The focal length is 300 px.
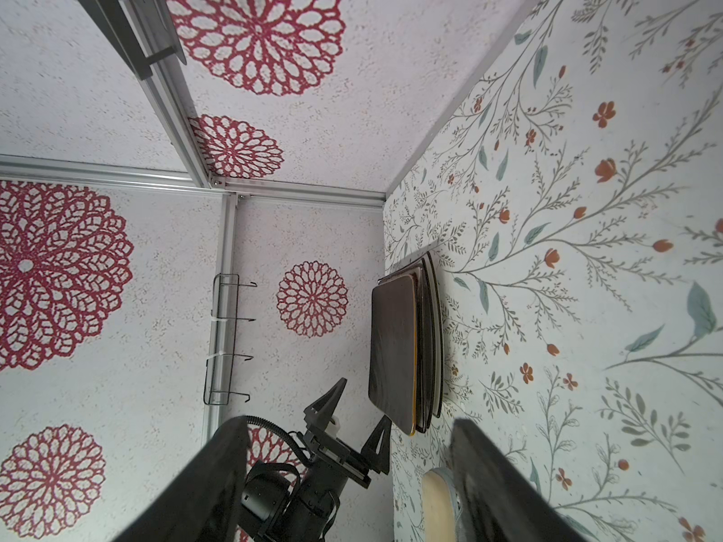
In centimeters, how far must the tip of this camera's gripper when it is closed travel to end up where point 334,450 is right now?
38.1

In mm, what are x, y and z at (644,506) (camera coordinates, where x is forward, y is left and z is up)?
(203, -180, -140)

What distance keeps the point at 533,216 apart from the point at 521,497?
278mm

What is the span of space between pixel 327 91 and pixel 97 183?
555mm

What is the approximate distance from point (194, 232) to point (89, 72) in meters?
0.321

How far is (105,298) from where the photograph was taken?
0.602m

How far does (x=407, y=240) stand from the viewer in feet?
1.904

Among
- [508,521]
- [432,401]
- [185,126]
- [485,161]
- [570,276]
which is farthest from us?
[185,126]

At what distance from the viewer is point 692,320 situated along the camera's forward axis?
7.14 inches

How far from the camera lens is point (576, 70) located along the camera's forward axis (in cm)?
25.4

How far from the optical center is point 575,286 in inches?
9.90

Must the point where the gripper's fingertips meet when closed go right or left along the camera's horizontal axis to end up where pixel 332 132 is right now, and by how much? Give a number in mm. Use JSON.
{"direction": "left", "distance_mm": 50}

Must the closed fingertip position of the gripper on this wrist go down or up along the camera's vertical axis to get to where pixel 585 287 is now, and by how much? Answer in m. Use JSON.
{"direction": "up", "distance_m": 0.037}

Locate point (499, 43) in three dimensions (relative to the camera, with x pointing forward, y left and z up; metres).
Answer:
(0.358, -0.161, 0.252)

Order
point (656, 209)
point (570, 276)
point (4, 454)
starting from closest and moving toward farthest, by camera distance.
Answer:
point (656, 209), point (570, 276), point (4, 454)

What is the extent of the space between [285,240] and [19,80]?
0.478 meters

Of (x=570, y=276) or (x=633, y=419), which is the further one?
(x=570, y=276)

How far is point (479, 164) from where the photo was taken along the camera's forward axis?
37.4cm

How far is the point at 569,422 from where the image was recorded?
0.255 meters

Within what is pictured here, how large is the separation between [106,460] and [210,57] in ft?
2.248

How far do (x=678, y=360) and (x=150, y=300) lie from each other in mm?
767

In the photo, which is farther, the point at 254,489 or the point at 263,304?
the point at 263,304

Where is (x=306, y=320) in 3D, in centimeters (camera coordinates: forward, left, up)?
(70.3, 13.0, -10.8)

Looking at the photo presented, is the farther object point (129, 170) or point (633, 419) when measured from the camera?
point (129, 170)

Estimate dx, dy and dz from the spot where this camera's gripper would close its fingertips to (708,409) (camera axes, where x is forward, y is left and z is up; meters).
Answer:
(0.079, -0.194, -0.022)

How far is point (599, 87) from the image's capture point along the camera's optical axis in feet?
0.772

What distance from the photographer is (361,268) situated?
2.498 feet
